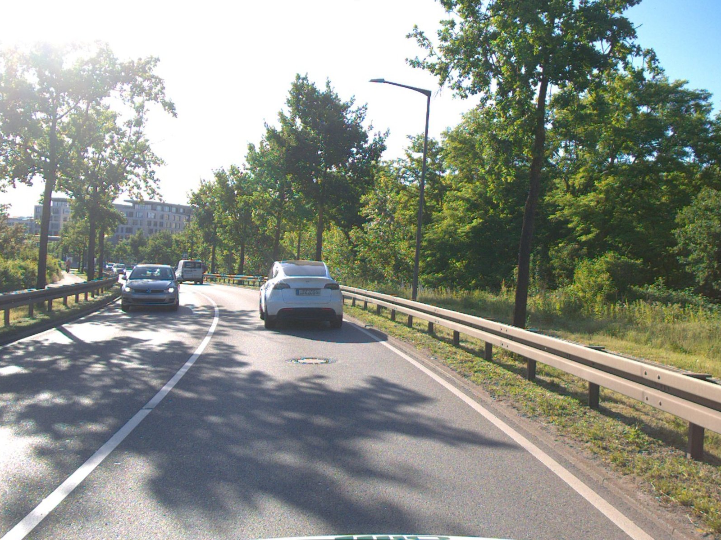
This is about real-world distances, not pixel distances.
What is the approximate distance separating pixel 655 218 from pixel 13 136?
27.4 meters

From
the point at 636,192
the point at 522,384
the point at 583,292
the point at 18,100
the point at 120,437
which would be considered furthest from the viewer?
the point at 636,192

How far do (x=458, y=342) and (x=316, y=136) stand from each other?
2151 cm

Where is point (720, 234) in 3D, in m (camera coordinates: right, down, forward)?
(12.31, -1.17, 24.98)

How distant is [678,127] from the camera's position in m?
33.7

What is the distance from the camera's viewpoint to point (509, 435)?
22.0 ft

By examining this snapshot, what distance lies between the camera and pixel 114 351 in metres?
12.8

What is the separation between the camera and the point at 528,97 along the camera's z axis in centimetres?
1153

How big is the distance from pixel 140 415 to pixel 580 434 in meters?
4.29

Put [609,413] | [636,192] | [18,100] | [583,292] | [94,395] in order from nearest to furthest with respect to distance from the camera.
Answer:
[609,413] → [94,395] → [18,100] → [583,292] → [636,192]

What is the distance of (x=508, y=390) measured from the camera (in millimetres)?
8715

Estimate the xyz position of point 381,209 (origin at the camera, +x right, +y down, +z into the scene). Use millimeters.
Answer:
(1365, -3732, 47391)

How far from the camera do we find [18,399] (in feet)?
27.1

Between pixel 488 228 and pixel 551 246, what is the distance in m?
4.06

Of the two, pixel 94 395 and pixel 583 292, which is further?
pixel 583 292

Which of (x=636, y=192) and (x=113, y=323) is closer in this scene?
(x=113, y=323)

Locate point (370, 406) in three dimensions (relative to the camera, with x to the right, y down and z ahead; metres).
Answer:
(0.11, 1.44, 8.09)

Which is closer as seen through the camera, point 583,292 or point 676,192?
point 583,292

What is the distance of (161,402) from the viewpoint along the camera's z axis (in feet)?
26.7

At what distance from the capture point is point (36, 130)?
19.5 m

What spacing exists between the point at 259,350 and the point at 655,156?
27.2 metres

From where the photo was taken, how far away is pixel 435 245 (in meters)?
42.7

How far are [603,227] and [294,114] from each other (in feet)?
51.1
